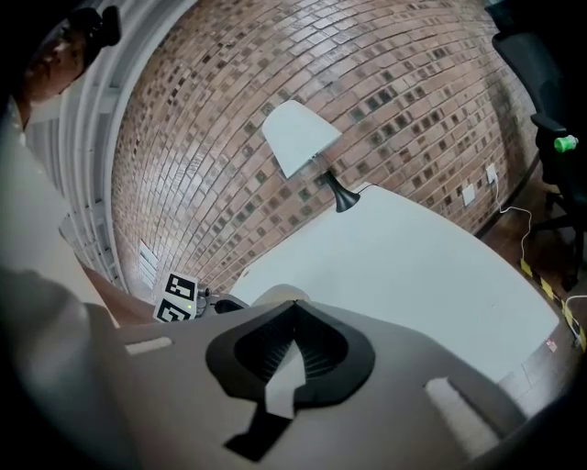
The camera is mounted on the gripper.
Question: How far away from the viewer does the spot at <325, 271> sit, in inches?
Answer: The depth is 10.9 inches.

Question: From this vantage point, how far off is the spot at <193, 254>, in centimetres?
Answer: Roughly 86.0 centimetres from the viewpoint.

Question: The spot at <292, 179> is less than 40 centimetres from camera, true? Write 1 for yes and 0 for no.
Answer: 0

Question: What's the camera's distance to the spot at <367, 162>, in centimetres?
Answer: Around 46.6 centimetres.

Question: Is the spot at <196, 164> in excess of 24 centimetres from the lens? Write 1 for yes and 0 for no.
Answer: 1

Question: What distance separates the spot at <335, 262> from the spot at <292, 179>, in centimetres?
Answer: Around 40.4 centimetres, point to point.

